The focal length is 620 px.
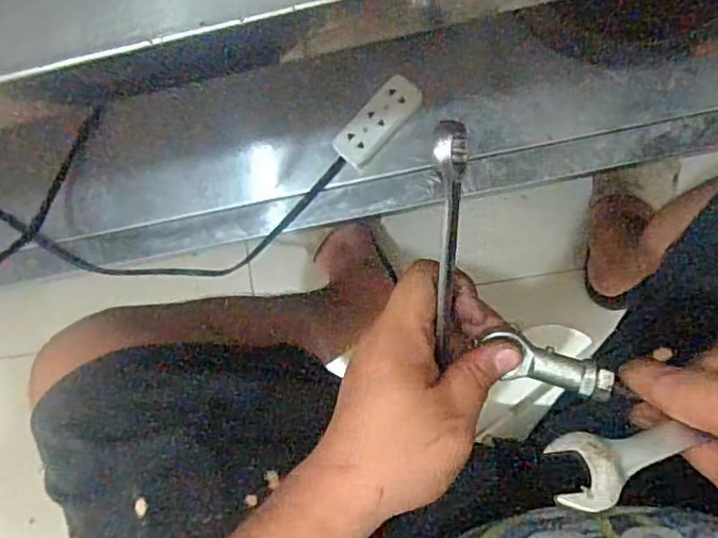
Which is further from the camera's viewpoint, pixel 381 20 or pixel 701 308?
pixel 381 20

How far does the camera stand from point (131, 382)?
443 millimetres

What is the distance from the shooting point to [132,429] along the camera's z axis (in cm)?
43.6

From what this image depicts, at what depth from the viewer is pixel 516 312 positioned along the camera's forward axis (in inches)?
37.82

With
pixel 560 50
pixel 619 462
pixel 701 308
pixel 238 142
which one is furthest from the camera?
pixel 238 142

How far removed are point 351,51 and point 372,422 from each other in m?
0.478

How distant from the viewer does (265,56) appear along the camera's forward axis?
681 mm

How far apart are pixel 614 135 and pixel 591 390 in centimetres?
40.4

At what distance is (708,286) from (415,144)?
339 millimetres

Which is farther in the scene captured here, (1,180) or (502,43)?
(1,180)

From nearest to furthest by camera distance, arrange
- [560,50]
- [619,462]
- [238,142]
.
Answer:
[619,462] → [560,50] → [238,142]

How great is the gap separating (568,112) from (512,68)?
7.9cm

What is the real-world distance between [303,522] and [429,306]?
0.403ft

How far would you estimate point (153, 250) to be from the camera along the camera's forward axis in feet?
2.475

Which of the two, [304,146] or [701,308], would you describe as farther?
[304,146]

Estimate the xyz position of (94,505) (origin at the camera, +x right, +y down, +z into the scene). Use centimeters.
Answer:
(-17.8, 15.9, 44.1)

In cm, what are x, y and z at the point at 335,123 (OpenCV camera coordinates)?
(-2.7, -16.4, 69.1)

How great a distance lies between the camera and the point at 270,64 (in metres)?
0.684

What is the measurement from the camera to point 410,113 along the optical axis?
67.6 cm

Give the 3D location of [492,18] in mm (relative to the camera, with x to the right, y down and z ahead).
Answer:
(143, -268, 640)

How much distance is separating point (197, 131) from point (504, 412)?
0.467 m

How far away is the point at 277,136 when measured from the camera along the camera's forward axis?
0.705 metres

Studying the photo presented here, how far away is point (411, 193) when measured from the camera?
0.688m
